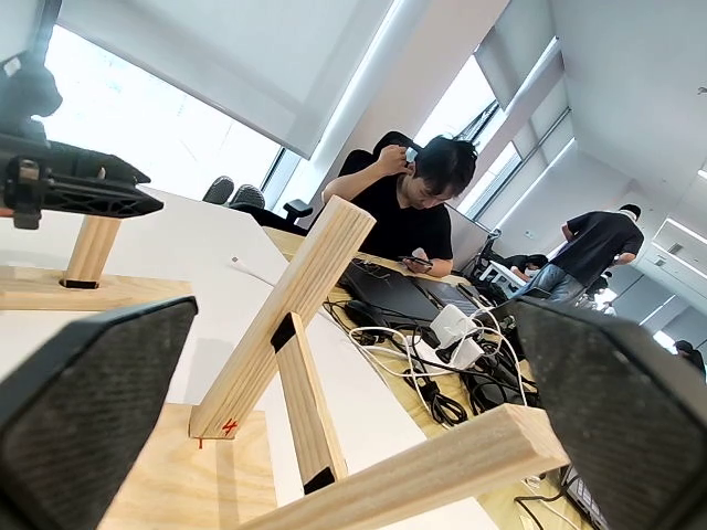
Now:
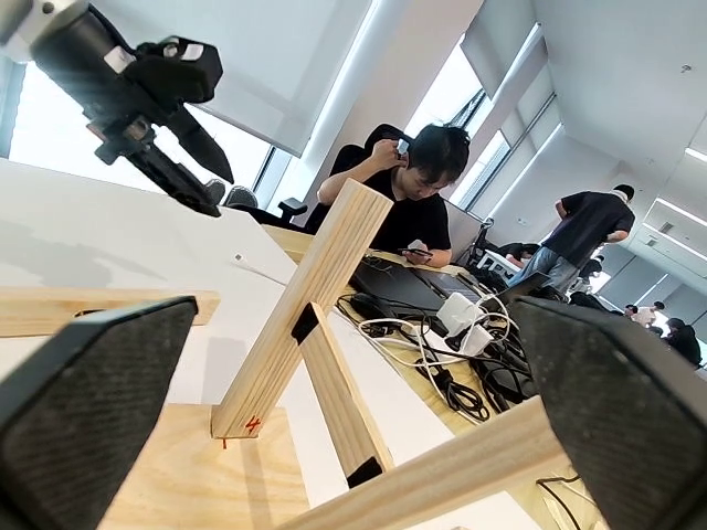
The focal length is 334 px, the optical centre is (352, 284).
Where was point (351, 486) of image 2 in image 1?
[307, 493]
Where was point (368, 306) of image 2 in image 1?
[361, 313]
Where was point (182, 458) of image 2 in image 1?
[157, 455]
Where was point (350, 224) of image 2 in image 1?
[332, 240]
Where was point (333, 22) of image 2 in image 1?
[349, 28]
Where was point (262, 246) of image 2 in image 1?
[261, 249]
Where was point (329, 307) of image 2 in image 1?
[309, 317]
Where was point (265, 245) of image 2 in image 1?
[264, 248]
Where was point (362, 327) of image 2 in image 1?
[353, 334]
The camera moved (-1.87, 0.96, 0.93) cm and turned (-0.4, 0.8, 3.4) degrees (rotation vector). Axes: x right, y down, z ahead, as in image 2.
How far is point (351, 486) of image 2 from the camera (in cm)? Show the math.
Match in image 1: (307, 493)
Lens distortion: small
Without the rotation = (307, 493) rotated by (0.4, -0.8, -3.4) degrees = (315, 493)
Parallax in x = 315 − 351 = -36 px
Pixels from centre = 315 − 352 = -37 px
Depth = (focal length × move right − pixels from centre × move ahead) / parallax = (334 × (-1.87) − (-37) × 0.93) / (-36) = (-624.58 − (-34.41)) / (-36) = -590.17 / (-36) = 16.4 cm
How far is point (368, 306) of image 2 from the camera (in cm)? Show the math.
Match in image 1: (361, 313)
Lens distortion: small
Without the rotation = (361, 313) rotated by (0.4, -0.8, -3.4) degrees = (358, 310)
Parallax in x = 358 − 368 = -10 px
Pixels from centre = 358 − 352 = 6 px
Depth = (focal length × move right − pixels from centre × move ahead) / parallax = (334 × (-1.87) − 6 × 0.93) / (-10) = (-624.58 − 5.58) / (-10) = -630.16 / (-10) = 63.0 cm
